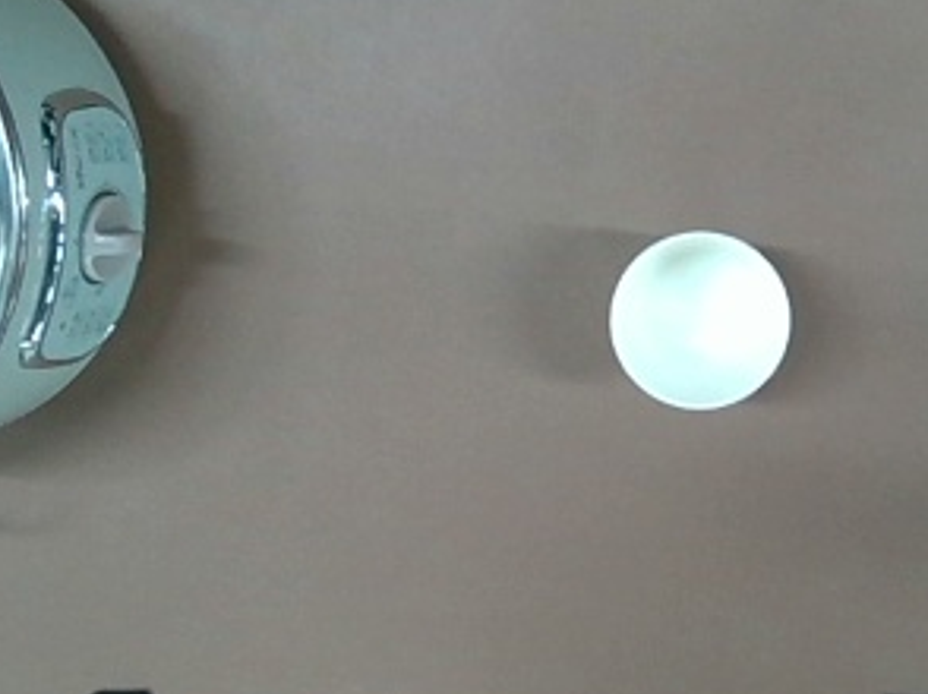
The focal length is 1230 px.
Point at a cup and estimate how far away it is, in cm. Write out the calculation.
Position in the image: (699, 304)
Edge pixels: (637, 258), (762, 383)
Span in the image = √((762 − 637)² + (383 − 258)²) = 177 px
Physical span ≈ 7.8 cm
Depth = focal length × physical span / span in the image = 1230 × 7.8 / 177 = 54.2 cm
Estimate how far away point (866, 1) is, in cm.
58.9
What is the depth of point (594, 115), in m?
0.602
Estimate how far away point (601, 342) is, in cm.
61.6
